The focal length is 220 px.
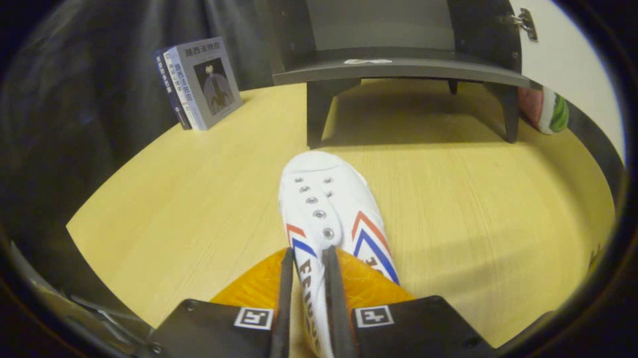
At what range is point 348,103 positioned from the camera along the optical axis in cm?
42.2

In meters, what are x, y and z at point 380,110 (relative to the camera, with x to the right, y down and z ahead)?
(0.114, -0.145, 0.375)

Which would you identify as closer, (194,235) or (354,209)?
(354,209)

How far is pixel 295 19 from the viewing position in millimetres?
246

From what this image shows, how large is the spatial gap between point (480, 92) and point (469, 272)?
494 mm

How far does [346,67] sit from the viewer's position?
203 millimetres

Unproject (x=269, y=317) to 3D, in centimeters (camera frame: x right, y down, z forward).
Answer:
(-1.9, 6.3, 6.7)

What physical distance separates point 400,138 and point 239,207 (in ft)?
0.818

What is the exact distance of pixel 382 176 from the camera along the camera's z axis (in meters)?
0.255

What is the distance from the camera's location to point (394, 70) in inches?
7.75

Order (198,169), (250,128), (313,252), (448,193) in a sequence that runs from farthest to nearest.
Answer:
(250,128)
(198,169)
(448,193)
(313,252)

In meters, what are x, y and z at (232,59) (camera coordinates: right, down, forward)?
(-0.323, -0.508, 0.647)

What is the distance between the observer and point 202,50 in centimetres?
36.9

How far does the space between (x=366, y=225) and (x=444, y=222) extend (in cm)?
9.3

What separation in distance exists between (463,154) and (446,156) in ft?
0.089

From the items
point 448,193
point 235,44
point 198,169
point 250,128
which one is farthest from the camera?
point 235,44

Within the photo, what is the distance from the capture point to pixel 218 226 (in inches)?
9.59

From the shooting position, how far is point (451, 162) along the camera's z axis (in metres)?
0.245

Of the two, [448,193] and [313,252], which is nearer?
[313,252]

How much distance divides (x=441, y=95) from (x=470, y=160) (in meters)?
0.248

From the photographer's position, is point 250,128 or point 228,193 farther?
point 250,128

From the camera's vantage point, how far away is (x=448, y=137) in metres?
0.281

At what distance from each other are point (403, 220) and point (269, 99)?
1.623ft
